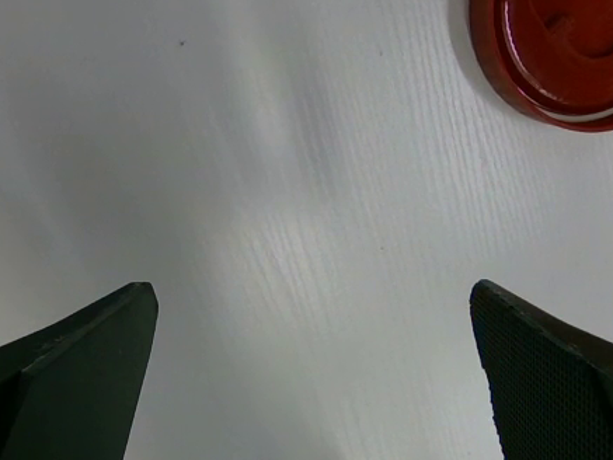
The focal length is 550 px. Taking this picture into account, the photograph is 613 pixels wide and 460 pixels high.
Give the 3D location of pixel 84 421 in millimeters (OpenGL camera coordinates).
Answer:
(-43, -37, -106)

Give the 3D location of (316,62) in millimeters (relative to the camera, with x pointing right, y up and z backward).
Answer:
(4, 72, -236)

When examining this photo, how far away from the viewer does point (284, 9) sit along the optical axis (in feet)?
0.75

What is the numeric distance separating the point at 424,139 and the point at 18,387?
20.9 cm

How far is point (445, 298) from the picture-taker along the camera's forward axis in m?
0.28

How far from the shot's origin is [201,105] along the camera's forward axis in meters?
0.23

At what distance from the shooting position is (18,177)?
227 millimetres

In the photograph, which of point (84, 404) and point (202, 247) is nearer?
point (84, 404)

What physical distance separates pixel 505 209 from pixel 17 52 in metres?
0.23

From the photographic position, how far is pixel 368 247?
0.27 metres

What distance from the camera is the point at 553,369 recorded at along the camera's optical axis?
9.7 cm

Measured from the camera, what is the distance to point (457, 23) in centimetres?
24.3

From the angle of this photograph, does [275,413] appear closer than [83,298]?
No

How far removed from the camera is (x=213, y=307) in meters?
0.26

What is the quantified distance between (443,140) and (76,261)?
17.6 cm

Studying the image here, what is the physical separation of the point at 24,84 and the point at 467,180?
0.20 m

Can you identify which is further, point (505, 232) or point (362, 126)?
point (505, 232)
